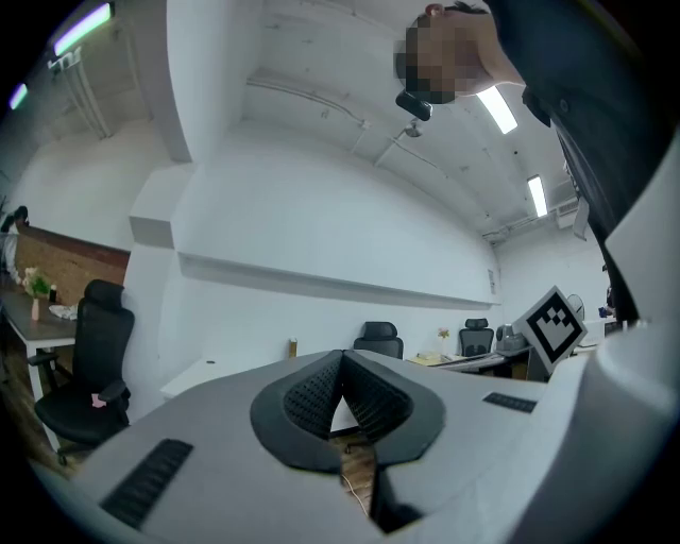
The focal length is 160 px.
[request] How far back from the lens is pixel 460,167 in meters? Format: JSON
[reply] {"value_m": 1.87}
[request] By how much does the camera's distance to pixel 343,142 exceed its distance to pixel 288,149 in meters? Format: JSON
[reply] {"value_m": 0.26}
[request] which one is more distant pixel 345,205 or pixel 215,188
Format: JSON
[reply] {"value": "pixel 345,205"}
